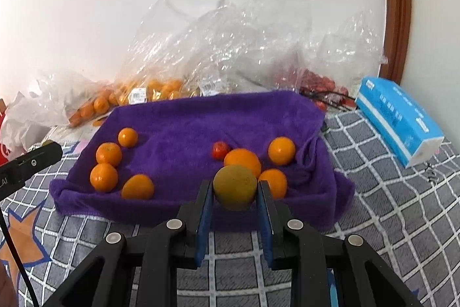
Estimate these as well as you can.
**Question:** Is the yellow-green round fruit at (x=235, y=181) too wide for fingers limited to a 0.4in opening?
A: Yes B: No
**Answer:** A

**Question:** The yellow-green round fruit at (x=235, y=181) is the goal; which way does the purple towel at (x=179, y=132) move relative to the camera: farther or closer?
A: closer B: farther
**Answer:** A

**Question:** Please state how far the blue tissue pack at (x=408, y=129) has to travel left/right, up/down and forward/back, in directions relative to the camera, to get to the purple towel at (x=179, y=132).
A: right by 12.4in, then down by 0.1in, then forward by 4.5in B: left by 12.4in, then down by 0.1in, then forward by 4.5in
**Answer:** B

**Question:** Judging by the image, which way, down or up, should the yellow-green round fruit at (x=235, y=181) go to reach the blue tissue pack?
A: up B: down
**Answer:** A

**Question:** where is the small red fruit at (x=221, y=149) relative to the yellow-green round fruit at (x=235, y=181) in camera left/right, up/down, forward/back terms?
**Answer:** left by 0.7in, then up by 0.3in, then forward by 5.4in

